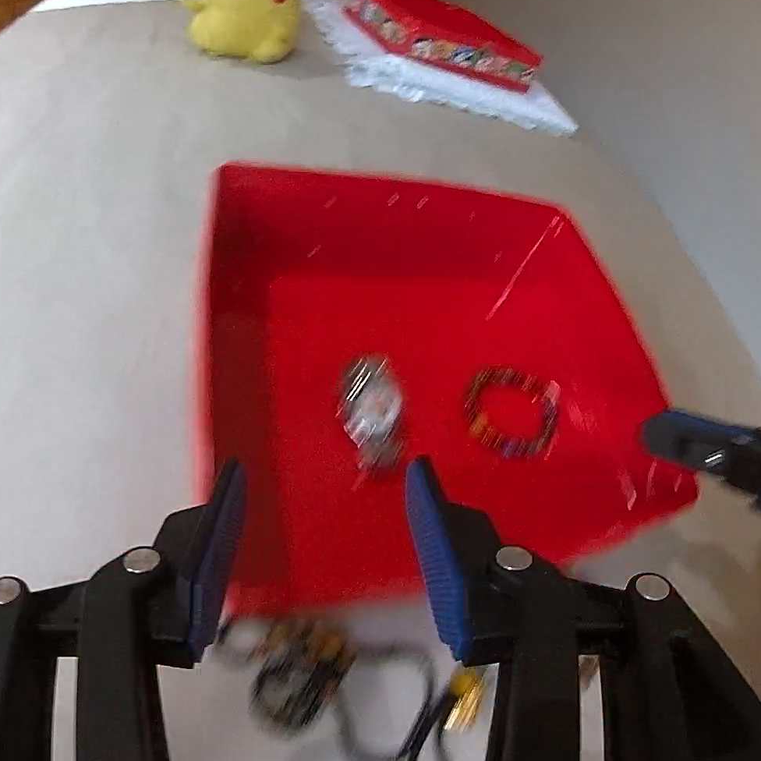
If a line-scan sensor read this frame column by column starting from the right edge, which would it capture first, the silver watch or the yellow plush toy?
The silver watch

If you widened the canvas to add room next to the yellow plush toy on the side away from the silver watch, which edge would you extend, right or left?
Left

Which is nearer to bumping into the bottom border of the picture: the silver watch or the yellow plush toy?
The silver watch

